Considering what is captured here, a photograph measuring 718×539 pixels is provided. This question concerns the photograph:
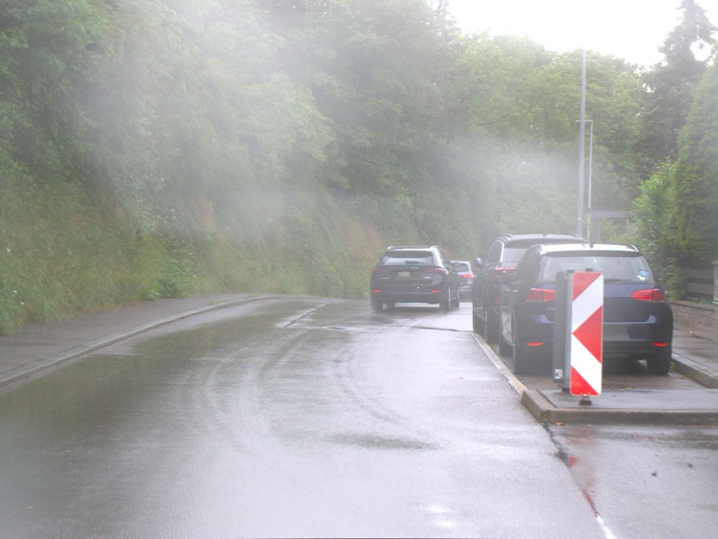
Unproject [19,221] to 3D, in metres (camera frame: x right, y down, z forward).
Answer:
(-5.19, -0.73, 23.53)

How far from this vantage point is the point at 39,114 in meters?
24.5

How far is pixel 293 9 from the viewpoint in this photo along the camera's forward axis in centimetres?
6868

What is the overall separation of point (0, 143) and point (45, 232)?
226 cm

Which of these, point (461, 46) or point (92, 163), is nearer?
point (92, 163)

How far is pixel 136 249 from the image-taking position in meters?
32.1

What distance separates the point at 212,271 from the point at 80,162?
12577mm

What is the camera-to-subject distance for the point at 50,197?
26.9 m

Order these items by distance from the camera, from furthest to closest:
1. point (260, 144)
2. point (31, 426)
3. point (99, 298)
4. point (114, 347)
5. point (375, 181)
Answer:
point (375, 181) → point (260, 144) → point (99, 298) → point (31, 426) → point (114, 347)

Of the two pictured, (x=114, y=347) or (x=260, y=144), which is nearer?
(x=114, y=347)

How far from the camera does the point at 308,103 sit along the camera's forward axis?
208 ft

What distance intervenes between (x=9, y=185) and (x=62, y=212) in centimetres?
284

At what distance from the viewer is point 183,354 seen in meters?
41.4

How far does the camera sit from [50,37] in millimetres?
24723

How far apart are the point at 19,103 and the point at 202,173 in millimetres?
20396

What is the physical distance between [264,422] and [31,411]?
11.8 m

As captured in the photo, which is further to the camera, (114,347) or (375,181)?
(375,181)

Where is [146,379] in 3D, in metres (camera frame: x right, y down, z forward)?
(-4.53, 2.34, 32.90)

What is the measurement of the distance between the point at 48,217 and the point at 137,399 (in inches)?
306

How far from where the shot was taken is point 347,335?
12739mm

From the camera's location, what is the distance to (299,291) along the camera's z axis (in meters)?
55.6

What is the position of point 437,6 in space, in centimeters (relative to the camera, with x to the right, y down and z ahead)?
(375, -1249, 7350)

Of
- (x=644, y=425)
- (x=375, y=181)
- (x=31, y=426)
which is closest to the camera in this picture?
(x=644, y=425)
